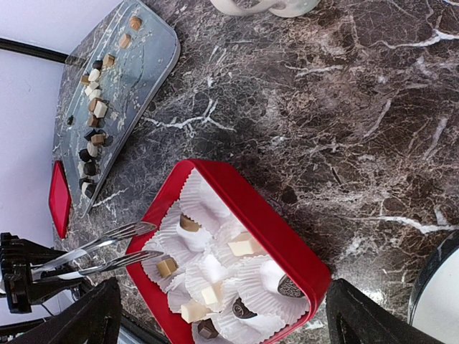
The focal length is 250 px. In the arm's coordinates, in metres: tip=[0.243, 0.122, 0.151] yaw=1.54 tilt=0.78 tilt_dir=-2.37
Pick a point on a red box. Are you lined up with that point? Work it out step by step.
Red box: at (303, 266)
Where the gripper would land, going straight down: (314, 237)
Gap right in the picture ≈ 0.003 m
Gap up in the picture ≈ -0.017 m
Picture right, in the arm's axes = (cos(yaw), sin(yaw)) = (cos(1.54), sin(1.54)) = (0.031, 1.000)
Picture up, in the arm's axes = (-sin(yaw), cos(yaw)) = (-1.000, 0.031)
Move = gap right × picture right + gap up × picture up = 0.003 × (0.031, 1.000) + (-0.017) × (-1.000, 0.031) = (0.017, 0.002) m
New position = tip + move = (0.243, 0.122) + (0.017, 0.002) = (0.260, 0.124) m
Distance to move = √(0.017² + 0.002²) = 0.017 m
Lined up (within 0.02 m)? 0.017 < 0.02, so yes
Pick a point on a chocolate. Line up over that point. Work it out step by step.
Chocolate: at (241, 311)
Where the gripper would land, going straight down: (314, 237)
Gap right in the picture ≈ -0.068 m
Gap up in the picture ≈ -0.085 m
Picture right, in the arm's axes = (cos(yaw), sin(yaw)) = (cos(1.54), sin(1.54)) = (0.031, 1.000)
Picture up, in the arm's axes = (-sin(yaw), cos(yaw)) = (-1.000, 0.031)
Move = gap right × picture right + gap up × picture up = -0.068 × (0.031, 1.000) + (-0.085) × (-1.000, 0.031) = (0.083, -0.071) m
New position = tip + move = (0.243, 0.122) + (0.083, -0.071) = (0.326, 0.051) m
Distance to move = √(0.083² + (-0.071)²) = 0.109 m
Already lined up (within 0.02 m)? 0.109 ≥ 0.02, so no
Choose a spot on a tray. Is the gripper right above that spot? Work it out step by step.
Tray: at (130, 82)
Where the gripper would land, going straight down: (314, 237)
Gap right in the picture ≈ -0.299 m
Gap up in the picture ≈ 0.232 m
Picture right, in the arm's axes = (cos(yaw), sin(yaw)) = (cos(1.54), sin(1.54)) = (0.031, 1.000)
Picture up, in the arm's axes = (-sin(yaw), cos(yaw)) = (-1.000, 0.031)
Move = gap right × picture right + gap up × picture up = -0.299 × (0.031, 1.000) + 0.232 × (-1.000, 0.031) = (-0.241, -0.292) m
New position = tip + move = (0.243, 0.122) + (-0.241, -0.292) = (0.002, -0.170) m
Distance to move = √((-0.241)² + (-0.292)²) = 0.379 m
Lined up (within 0.02 m)? 0.379 ≥ 0.02, so no
